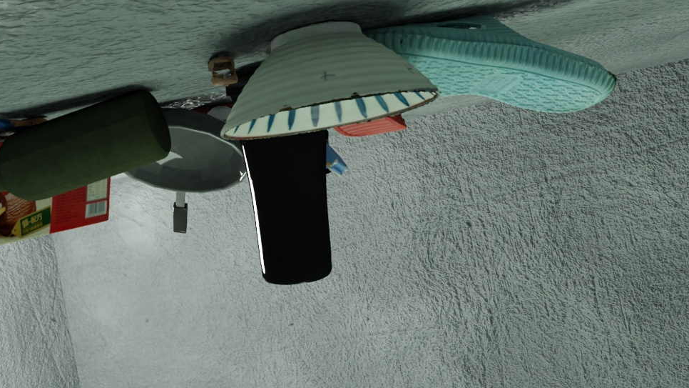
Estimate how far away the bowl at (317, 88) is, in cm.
52.6
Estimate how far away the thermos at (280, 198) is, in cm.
66.8
